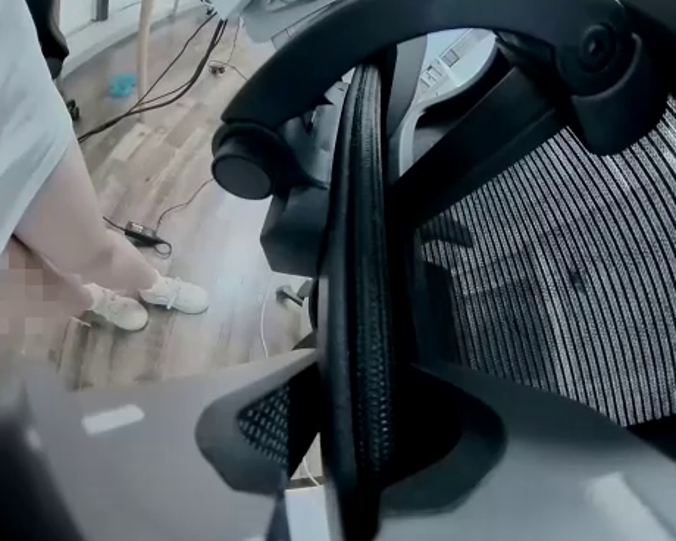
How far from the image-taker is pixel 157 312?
72.8 cm

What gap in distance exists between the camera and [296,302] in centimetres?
103.9

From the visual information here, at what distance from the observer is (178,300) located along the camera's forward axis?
28.73 inches

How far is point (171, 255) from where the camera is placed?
2.634ft

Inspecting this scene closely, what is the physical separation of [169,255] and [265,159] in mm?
937

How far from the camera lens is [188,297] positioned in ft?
2.48

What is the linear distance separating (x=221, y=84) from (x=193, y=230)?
1.10m

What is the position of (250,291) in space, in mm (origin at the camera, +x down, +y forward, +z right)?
(96, 944, -380)

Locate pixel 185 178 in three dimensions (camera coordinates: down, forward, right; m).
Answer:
(-0.415, 0.900, -0.732)

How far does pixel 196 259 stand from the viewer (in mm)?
855

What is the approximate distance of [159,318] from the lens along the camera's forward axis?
726mm

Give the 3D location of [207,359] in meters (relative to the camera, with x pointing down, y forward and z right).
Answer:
(0.346, 0.781, -0.499)

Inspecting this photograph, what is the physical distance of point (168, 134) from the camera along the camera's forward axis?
88.5cm

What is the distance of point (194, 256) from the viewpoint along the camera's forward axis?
0.85 m
